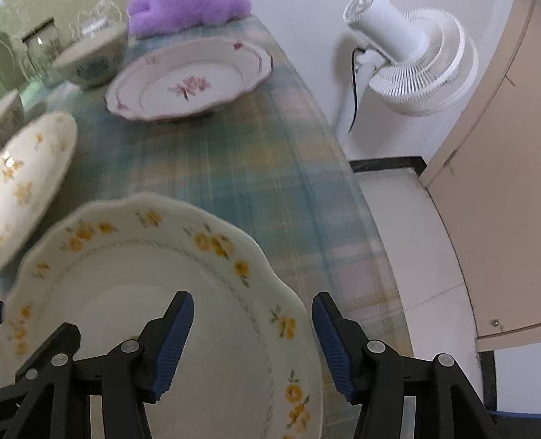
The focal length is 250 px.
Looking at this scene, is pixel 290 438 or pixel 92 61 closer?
pixel 290 438

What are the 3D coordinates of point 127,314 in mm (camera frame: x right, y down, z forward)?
(-86, 57, 127)

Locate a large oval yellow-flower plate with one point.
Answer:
[17,190]

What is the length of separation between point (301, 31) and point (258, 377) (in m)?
0.646

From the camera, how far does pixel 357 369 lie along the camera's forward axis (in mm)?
67

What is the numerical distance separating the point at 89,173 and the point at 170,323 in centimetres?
18.6

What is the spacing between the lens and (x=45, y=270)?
114 millimetres

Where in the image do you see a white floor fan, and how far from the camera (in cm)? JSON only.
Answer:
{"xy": [413, 64], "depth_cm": 35.6}

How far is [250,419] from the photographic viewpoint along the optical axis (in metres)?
0.102

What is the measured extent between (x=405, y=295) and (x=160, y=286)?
3.141 ft

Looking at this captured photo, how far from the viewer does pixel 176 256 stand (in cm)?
14.0

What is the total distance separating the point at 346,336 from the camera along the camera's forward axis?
8.2cm

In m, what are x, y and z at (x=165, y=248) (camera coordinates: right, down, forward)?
(-0.063, 0.017, 0.141)

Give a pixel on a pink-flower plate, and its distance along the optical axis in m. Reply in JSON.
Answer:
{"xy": [189, 80], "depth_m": 0.240}

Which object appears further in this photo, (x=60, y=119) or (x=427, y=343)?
(x=427, y=343)

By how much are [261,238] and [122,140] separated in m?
0.170

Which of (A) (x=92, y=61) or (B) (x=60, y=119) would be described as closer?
(B) (x=60, y=119)

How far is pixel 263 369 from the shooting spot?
0.376ft

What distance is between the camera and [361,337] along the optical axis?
0.265 ft

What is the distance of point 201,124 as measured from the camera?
21.2cm
